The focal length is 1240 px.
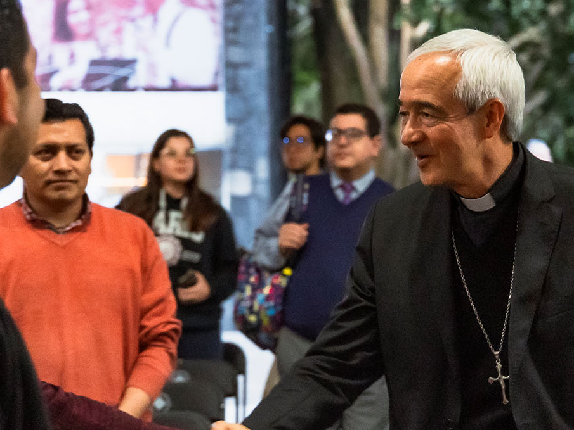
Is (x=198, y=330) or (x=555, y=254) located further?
(x=198, y=330)

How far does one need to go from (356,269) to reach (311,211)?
337 centimetres

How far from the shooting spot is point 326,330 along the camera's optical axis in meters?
3.23

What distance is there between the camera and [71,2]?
1078 centimetres

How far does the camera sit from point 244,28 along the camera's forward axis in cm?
1226

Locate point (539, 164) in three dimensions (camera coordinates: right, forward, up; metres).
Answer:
(0.62, 3.07, 0.12)

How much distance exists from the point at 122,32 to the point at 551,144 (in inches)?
437

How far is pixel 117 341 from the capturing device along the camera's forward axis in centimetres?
411

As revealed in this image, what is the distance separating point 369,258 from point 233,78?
29.9 feet

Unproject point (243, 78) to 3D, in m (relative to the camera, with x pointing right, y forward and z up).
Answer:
(-0.42, 12.18, 1.33)

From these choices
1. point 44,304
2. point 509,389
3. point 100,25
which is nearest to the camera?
point 509,389

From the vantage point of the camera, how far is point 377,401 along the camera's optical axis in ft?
20.6

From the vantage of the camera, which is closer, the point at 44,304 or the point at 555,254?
the point at 555,254

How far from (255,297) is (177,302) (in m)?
0.54

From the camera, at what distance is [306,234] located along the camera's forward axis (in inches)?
256

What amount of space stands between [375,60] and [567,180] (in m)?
17.9

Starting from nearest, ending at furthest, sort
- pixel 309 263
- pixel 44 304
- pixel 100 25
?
pixel 44 304
pixel 309 263
pixel 100 25

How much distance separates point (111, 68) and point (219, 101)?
1121mm

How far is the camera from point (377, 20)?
68.2 feet

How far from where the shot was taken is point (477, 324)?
300 centimetres

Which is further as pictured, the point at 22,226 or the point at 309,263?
the point at 309,263

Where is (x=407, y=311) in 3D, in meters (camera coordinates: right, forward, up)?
(0.30, 3.05, -0.24)

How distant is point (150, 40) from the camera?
10842mm
